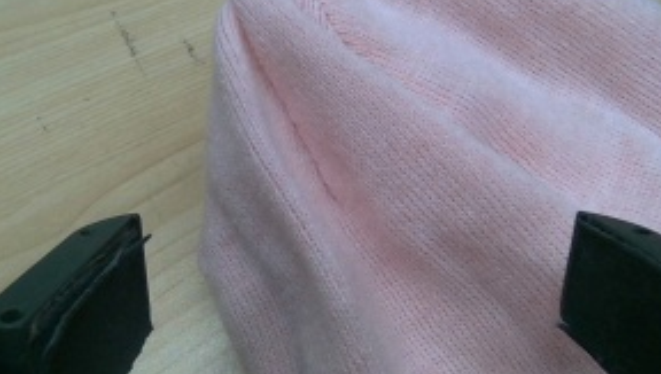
- Answer this for the image: point (56,86) closer to the camera than point (533,141)? (Y/N)
- N
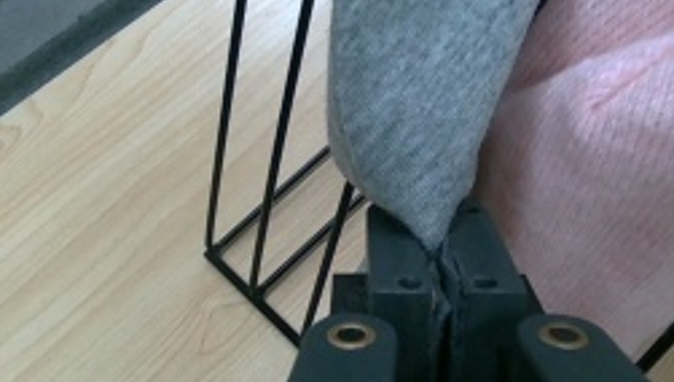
- Answer this for the image: point (487,375) closer to the camera than point (151,216)? (Y/N)
- Y
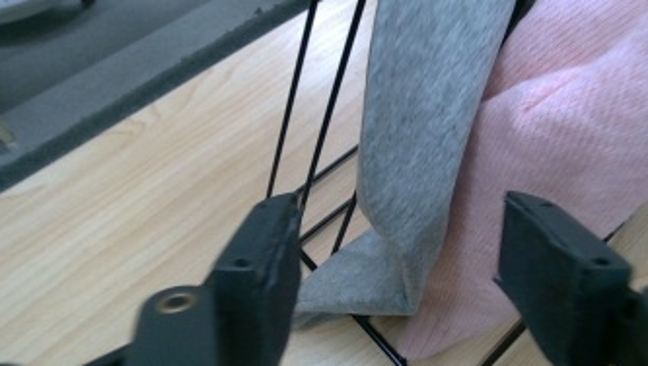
- Answer this for the image: point (413,28) closer to the camera than point (117,24)? (Y/N)
- Y
